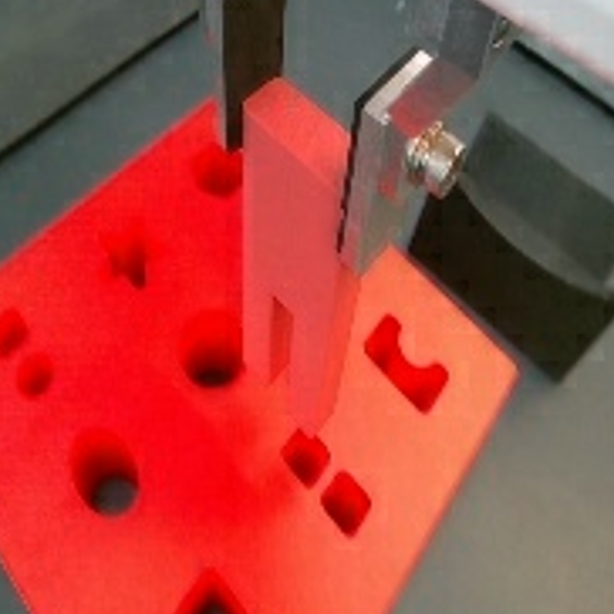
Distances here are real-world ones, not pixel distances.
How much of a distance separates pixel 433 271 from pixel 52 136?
290mm

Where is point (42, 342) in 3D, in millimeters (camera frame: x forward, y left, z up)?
(255, 132, -13)

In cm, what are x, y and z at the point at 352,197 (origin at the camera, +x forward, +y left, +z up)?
(12.6, -1.1, 2.0)

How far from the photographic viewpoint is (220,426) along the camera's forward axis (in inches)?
9.90

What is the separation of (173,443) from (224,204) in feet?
0.373

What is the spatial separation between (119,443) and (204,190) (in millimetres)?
142

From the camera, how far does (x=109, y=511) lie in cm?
27.1

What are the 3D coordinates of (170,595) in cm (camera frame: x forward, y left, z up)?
(21.8, 5.7, -9.0)

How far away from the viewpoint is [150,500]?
23.2 cm

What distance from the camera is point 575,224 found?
15.27 inches

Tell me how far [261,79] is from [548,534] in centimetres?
25.9

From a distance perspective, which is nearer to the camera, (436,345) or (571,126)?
(436,345)

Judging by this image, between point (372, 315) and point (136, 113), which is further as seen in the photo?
point (136, 113)

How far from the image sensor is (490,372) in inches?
11.30

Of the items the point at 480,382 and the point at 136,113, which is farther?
the point at 136,113

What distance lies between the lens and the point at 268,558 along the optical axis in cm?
23.0

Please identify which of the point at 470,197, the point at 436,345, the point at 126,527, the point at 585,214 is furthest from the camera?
the point at 585,214

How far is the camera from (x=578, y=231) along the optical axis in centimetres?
38.7

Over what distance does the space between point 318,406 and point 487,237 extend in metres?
0.181

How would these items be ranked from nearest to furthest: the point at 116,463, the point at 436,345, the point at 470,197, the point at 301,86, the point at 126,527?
1. the point at 126,527
2. the point at 116,463
3. the point at 436,345
4. the point at 470,197
5. the point at 301,86

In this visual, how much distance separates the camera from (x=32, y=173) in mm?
364

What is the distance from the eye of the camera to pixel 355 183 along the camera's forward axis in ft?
0.402

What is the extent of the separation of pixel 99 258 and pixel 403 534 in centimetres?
18.7
